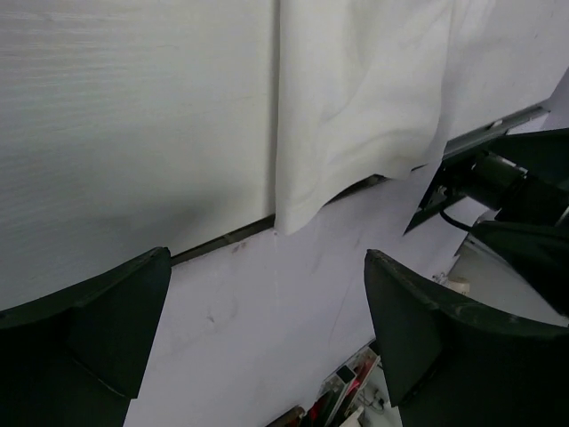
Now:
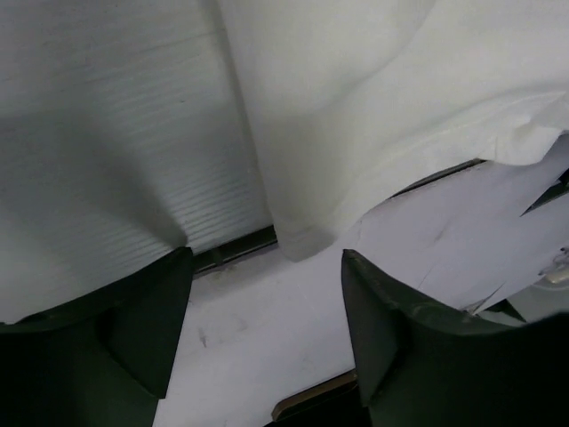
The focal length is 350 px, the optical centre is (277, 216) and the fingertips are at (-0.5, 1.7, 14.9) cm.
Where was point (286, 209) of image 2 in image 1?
[286, 193]
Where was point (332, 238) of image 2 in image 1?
[302, 227]
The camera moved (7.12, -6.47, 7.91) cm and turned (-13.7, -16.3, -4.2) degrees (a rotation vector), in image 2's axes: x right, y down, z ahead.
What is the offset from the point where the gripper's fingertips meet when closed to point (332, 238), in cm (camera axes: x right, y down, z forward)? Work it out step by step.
Same point in image 1: (302, 227)
Lens distortion: small
Without the rotation = (302, 227) rotated by (13.7, 16.3, 4.2) degrees = (411, 146)
Parallax in y = 146 - 238 = -92 px
Pixels from centre = 146 - 216 = -70 px
Depth = (focal length × move down - pixels from centre × move ahead) / parallax = (350 × (-6.47) - (-70) × 7.91) / (-92) = (-2264.5 - (-553.7)) / (-92) = -1710.8 / (-92) = 18.6 cm
Right of the camera = (x - centre x) × depth / focal length = (332 - 277) × 18.6 / 350 = 2.9 cm
Down from the camera = (y - centre y) × depth / focal length = (238 - 216) × 18.6 / 350 = 1.2 cm
From the fingertips = (right, down, depth) - fingertips = (2.9, 1.2, 18.6) - (-0.5, 1.7, 14.9) = (3.4, -0.5, 3.7) cm
Between the fingers? no
